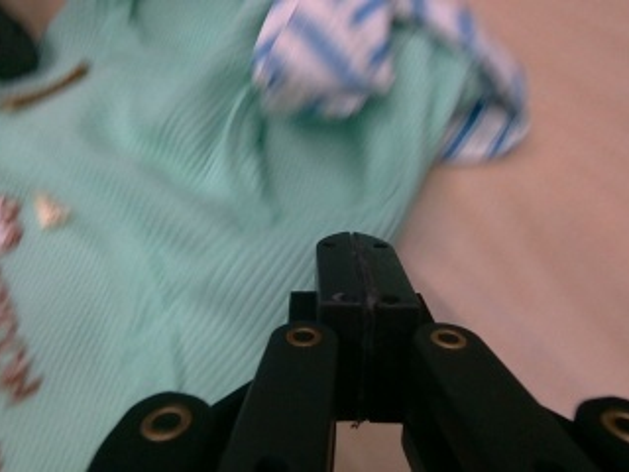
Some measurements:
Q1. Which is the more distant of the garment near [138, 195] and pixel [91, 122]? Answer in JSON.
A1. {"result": "pixel [91, 122]"}

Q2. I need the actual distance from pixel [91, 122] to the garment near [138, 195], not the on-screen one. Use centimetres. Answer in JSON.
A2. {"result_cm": 5.1}

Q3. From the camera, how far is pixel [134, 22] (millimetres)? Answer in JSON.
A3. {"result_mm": 171}

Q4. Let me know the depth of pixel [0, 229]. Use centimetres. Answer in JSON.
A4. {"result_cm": 13.6}

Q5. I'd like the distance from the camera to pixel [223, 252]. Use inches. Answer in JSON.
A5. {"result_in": 4.0}

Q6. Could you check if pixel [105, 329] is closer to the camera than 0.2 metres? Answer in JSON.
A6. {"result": true}

